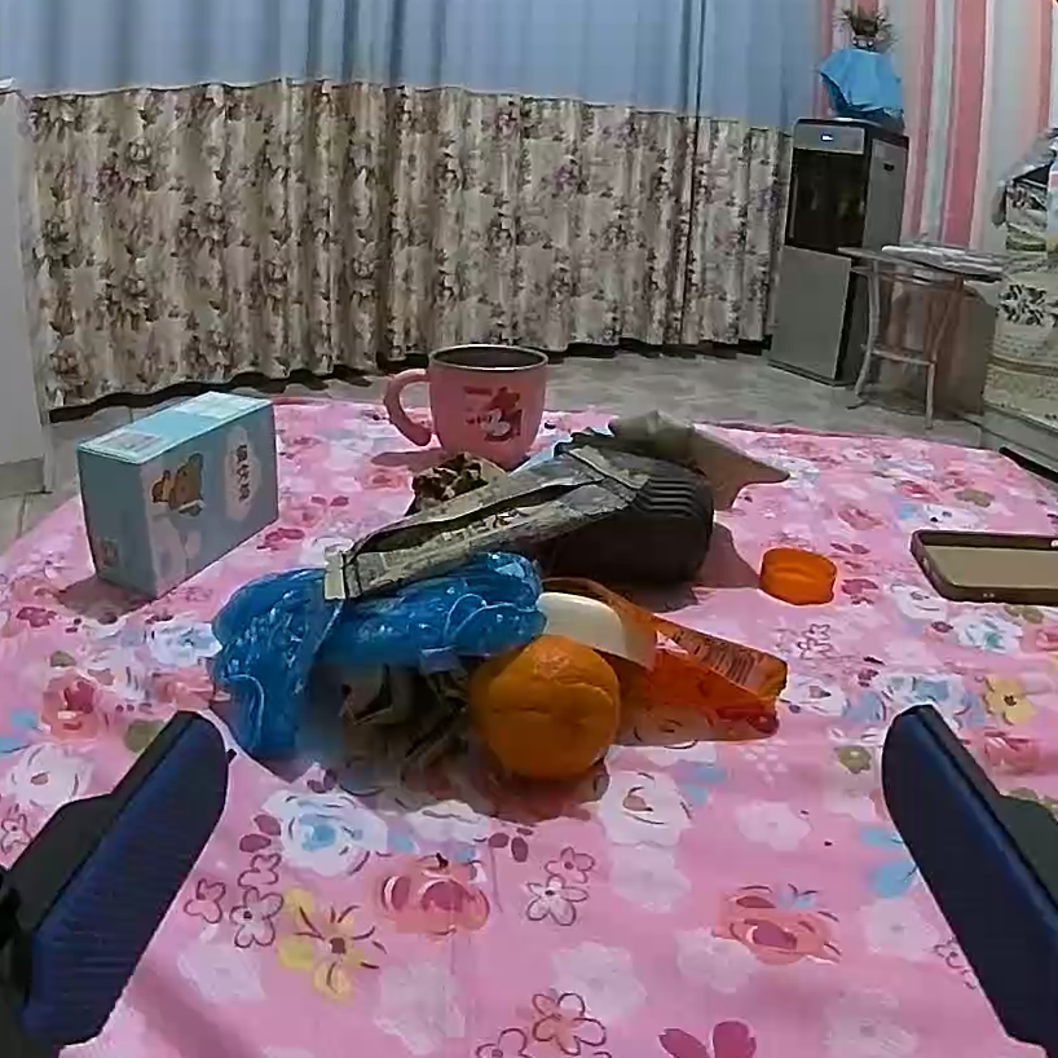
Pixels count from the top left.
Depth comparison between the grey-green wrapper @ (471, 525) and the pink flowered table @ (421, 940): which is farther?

the grey-green wrapper

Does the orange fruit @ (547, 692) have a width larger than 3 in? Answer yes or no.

no

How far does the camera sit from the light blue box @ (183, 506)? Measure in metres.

0.353 m

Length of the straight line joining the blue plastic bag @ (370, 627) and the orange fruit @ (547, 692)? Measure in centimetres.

6.1 cm

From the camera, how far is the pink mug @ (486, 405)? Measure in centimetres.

49.9 cm

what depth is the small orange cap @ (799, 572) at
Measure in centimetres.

40.1 cm

